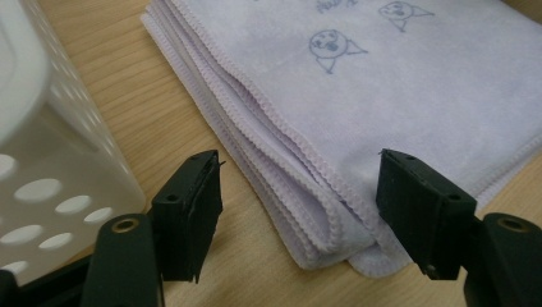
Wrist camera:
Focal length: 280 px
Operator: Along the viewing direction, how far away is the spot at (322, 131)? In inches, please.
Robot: 4.6in
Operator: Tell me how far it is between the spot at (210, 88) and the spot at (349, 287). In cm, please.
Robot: 10.6cm
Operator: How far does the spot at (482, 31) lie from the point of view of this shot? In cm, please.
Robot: 14.8cm
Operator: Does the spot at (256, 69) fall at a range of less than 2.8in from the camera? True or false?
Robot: false
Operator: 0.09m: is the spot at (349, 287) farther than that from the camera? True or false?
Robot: true
